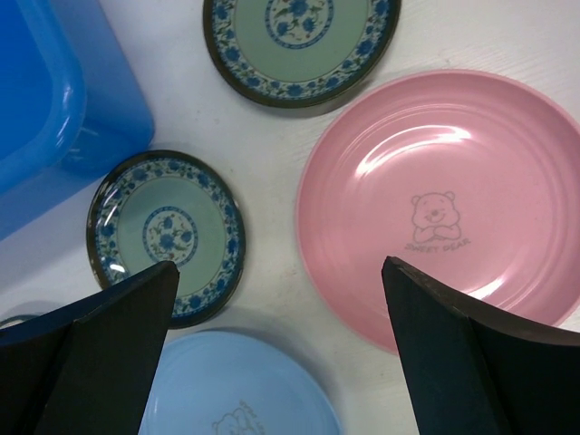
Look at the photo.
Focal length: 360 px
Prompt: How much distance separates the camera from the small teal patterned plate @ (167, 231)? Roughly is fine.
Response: I'd estimate 310 millimetres.

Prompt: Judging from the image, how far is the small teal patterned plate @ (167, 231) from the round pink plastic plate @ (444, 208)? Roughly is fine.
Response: roughly 226 millimetres

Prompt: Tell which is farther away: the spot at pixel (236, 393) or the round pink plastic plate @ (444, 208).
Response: My answer is the spot at pixel (236, 393).

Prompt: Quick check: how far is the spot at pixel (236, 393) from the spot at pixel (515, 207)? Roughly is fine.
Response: Somewhere around 264 millimetres.

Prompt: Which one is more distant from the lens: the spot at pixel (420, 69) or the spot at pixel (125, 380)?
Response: The spot at pixel (420, 69) is further away.

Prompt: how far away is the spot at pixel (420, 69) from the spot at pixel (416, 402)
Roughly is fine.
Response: The distance is about 232 millimetres.

